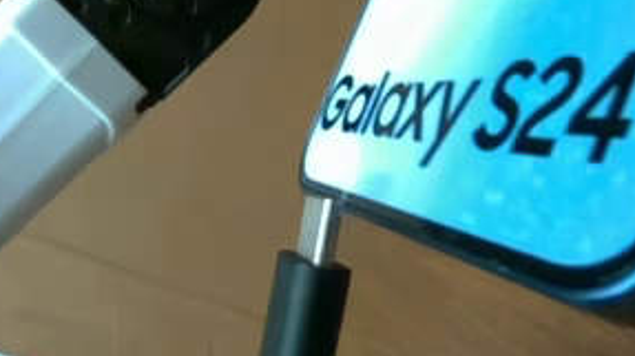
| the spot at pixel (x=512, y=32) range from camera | 7cm |
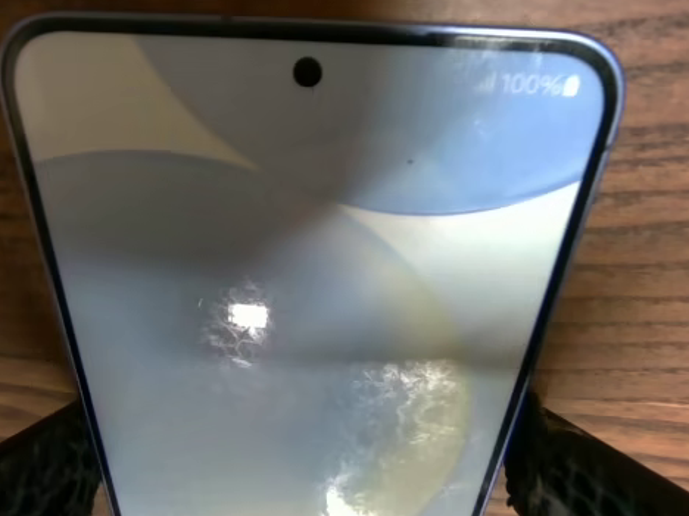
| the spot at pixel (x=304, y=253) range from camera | 7cm |
